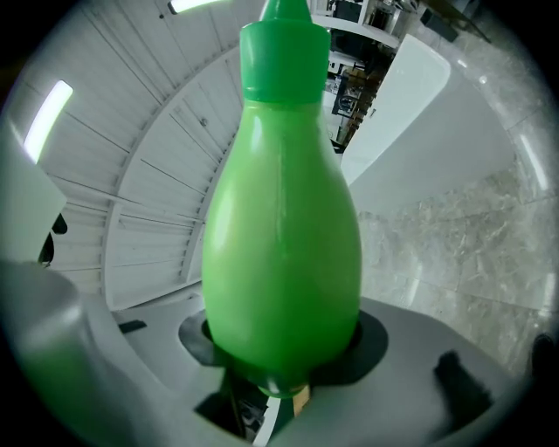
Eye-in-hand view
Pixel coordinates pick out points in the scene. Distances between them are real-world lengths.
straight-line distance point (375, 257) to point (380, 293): 0.40 m
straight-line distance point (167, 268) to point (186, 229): 0.90 m
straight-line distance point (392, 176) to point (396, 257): 0.69 m
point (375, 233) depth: 1.36 m
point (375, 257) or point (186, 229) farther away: point (186, 229)
